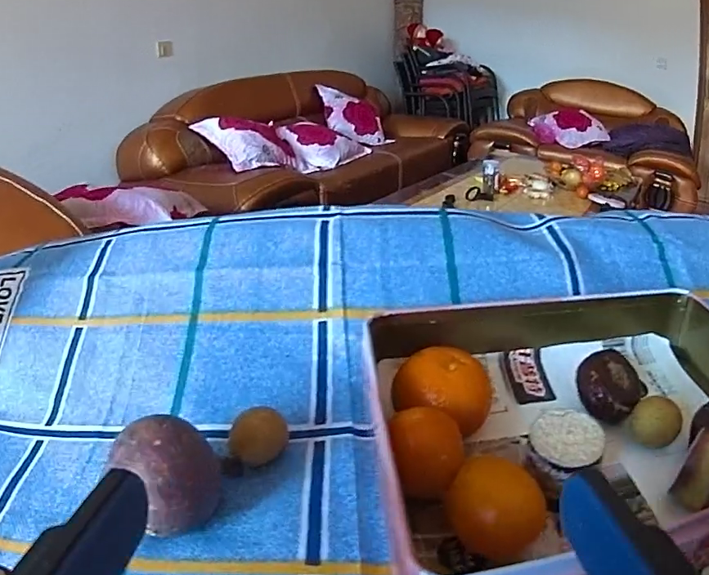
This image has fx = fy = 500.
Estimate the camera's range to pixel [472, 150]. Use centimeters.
~321 cm
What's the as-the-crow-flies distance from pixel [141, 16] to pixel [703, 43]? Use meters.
~3.92 m
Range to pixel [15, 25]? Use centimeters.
~161 cm
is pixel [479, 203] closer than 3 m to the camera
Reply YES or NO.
YES
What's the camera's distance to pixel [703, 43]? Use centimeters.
~288 cm
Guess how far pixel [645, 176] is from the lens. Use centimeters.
~262 cm
